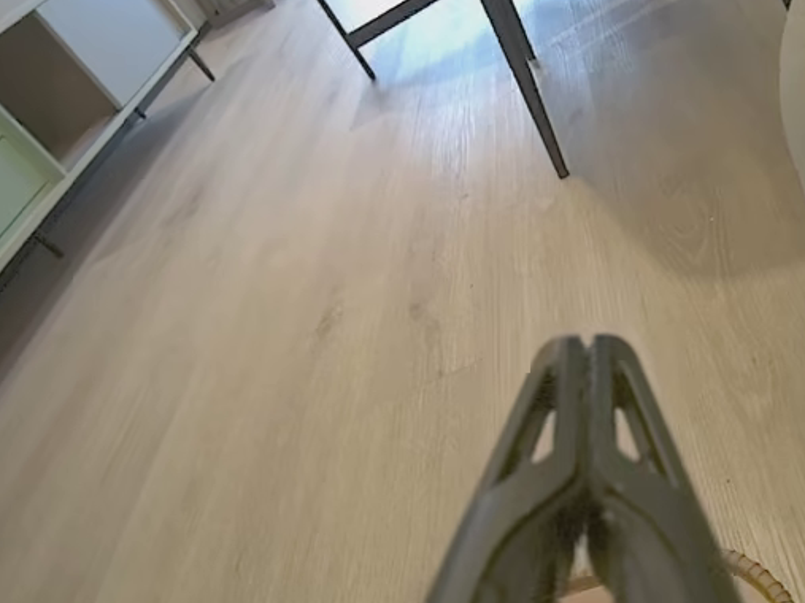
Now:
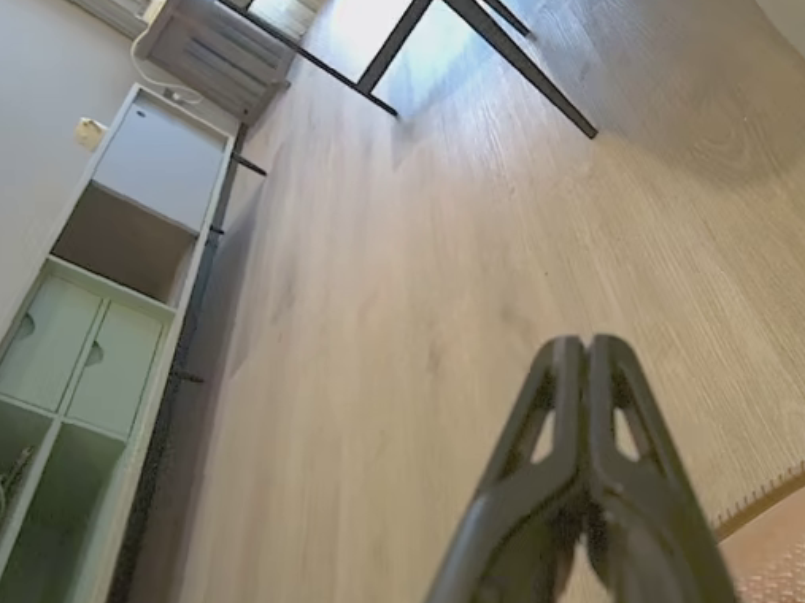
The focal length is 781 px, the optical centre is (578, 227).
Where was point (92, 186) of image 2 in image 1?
[33, 16]
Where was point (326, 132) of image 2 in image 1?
[294, 65]
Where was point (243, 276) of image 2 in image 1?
[149, 168]
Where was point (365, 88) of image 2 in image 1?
[355, 41]
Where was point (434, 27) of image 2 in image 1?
[444, 15]
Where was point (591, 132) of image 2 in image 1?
[563, 172]
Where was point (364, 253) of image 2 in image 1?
[287, 195]
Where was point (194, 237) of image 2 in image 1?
[115, 109]
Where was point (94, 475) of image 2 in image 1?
out of view
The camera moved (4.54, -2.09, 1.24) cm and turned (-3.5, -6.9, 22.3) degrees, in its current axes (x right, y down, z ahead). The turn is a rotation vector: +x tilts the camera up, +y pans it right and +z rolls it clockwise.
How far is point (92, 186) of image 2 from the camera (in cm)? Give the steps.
In image 1: (33, 16)
Lens distortion: small
Without the rotation = (33, 16) rotated by (3.5, 6.9, -22.3) degrees = (112, 176)
Shift in x = 112 - 92 = 20 px
Pixels from centre = 112 - 578 = -466 px
Depth = (focal length * move right - pixels from centre * move ahead) / shift = (781 * 4.54 - (-466) * 1.24) / 20 = (3545.74 - (-577.84)) / 20 = 4123.58 / 20 = 206.2 cm
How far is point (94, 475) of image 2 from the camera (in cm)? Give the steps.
In image 1: out of view, so can't triangulate
Depth: about 165.7 cm
